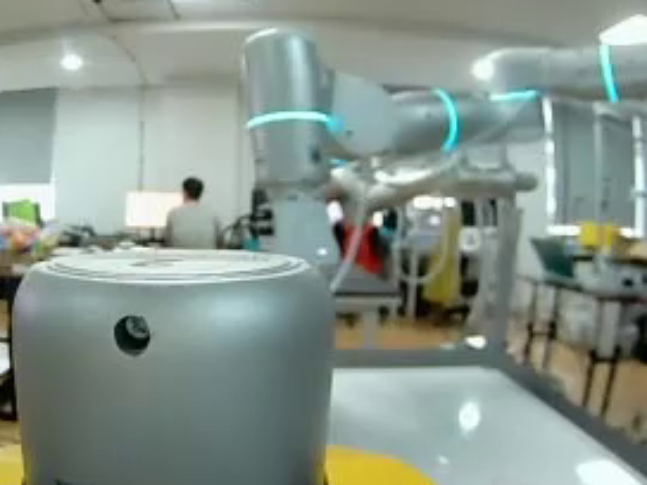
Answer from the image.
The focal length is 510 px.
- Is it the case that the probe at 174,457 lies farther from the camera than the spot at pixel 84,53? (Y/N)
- N
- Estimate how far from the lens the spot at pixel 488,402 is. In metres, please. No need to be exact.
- The depth is 0.64 metres.
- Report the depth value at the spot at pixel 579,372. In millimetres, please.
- Maybe 3037 millimetres.
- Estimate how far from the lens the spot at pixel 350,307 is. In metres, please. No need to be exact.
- It's roughly 1.68 metres from the lens.
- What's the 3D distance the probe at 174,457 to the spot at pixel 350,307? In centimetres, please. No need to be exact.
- 163 centimetres
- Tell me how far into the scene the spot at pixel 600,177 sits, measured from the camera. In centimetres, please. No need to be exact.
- That's 447 centimetres.
